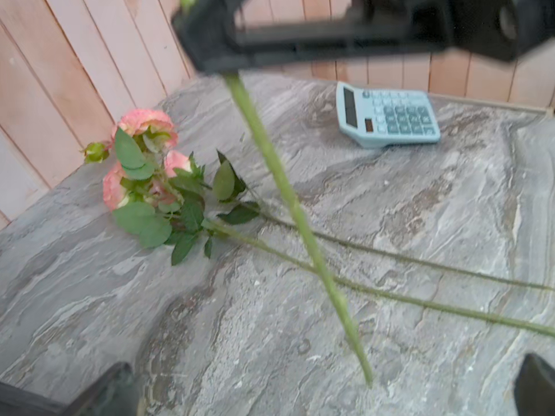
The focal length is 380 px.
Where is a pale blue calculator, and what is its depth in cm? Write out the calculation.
Location: (383, 117)
Endpoints: (337, 112), (437, 124)
Apparent size = sqrt((437 - 337)^2 + (124 - 112)^2) = 101 px
Real size ≈ 14.3 cm
Distance from the camera = focal length * real size / apparent size = 380 * 14.3 / 101 = 53.8 cm
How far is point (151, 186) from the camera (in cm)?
49.0
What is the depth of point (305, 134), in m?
0.582
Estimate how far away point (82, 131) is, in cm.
59.7
